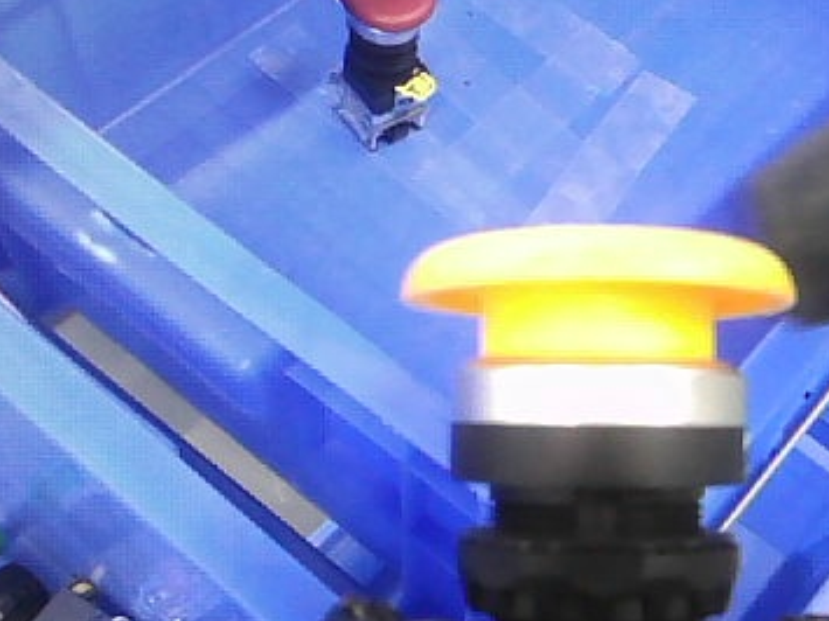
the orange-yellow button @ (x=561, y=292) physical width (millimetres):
13
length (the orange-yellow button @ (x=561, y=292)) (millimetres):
39
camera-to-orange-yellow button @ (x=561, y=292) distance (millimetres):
110
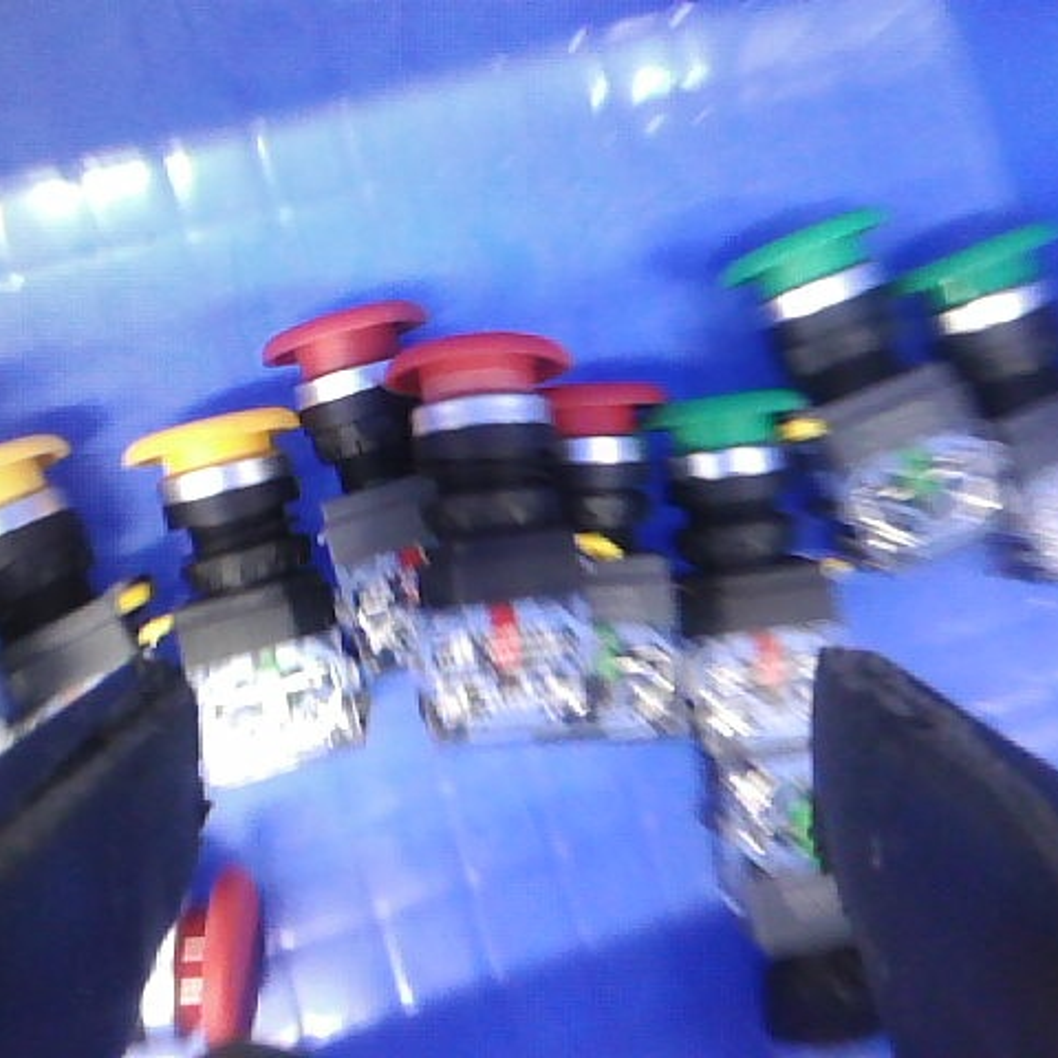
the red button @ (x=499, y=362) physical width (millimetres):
12
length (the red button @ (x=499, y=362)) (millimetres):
37
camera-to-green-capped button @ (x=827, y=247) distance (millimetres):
237
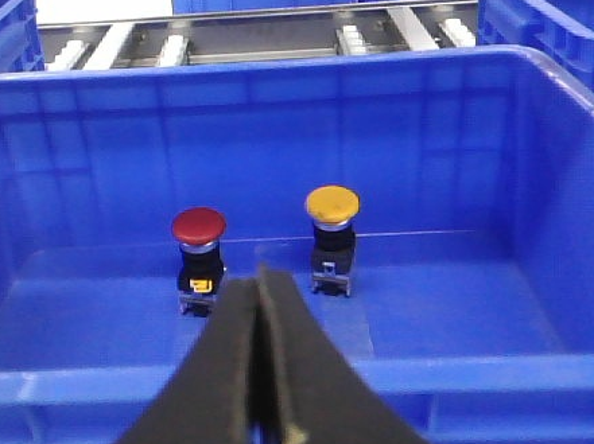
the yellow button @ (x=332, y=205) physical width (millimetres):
37
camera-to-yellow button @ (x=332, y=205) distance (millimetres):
475
